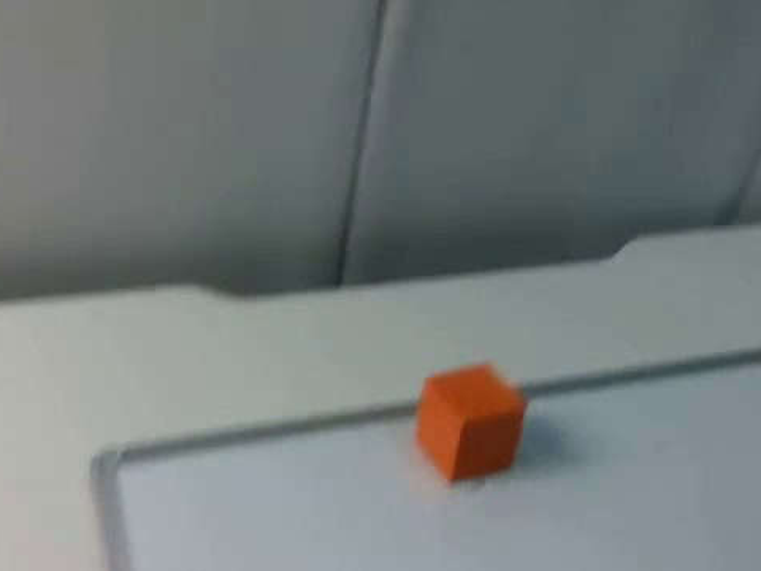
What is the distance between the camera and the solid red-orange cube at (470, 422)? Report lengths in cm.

Approximately 60.1 cm.

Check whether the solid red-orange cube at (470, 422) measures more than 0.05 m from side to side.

yes

